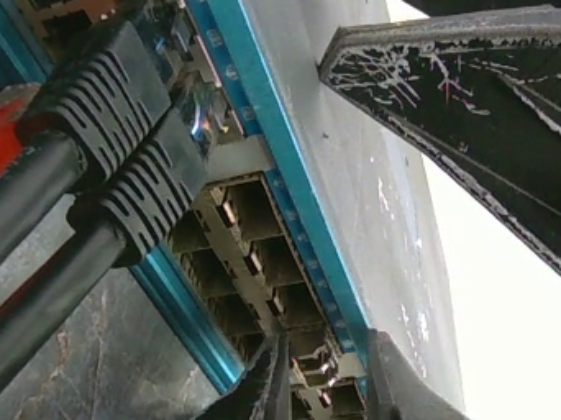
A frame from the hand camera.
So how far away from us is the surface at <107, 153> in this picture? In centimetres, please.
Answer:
That's 8.5 centimetres.
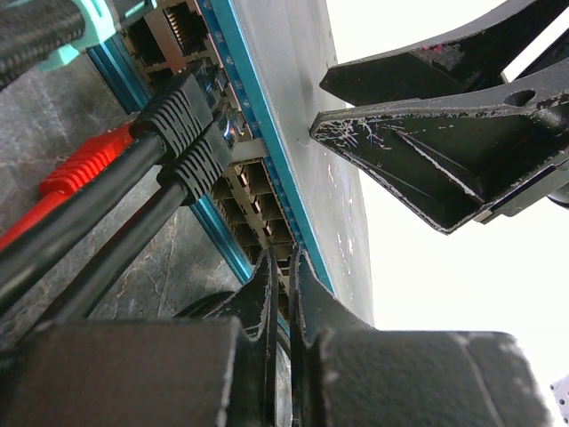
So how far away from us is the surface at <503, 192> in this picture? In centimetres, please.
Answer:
That's 14.2 centimetres.
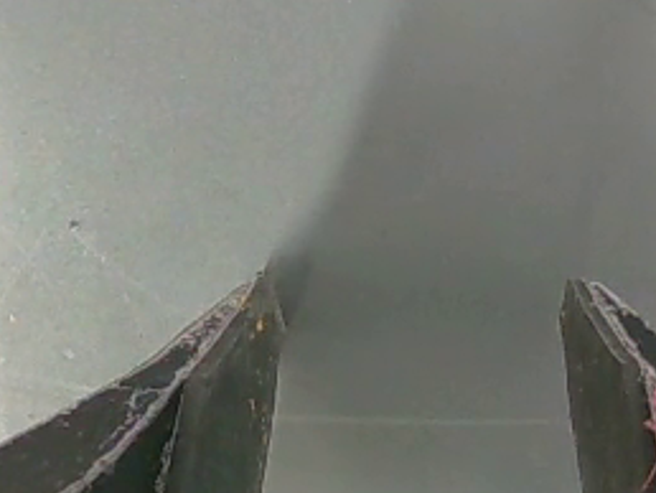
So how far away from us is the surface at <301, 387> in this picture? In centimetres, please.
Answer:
That's 16.1 centimetres.
